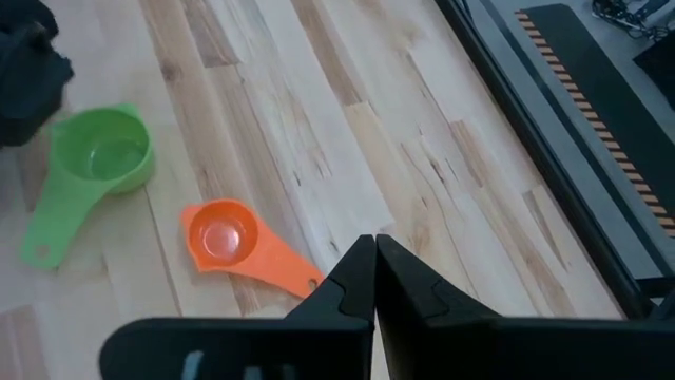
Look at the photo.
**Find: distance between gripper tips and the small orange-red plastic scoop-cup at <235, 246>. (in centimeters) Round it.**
Roughly 23 cm.

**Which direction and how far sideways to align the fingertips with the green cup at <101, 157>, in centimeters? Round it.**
Around 23 cm left.

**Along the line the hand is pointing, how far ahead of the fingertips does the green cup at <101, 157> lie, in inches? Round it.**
Roughly 8 in ahead of the tips.

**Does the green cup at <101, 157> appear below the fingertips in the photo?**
No.

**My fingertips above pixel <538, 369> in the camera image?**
Yes.

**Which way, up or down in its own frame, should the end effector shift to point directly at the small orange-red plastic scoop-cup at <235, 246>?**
Go down.

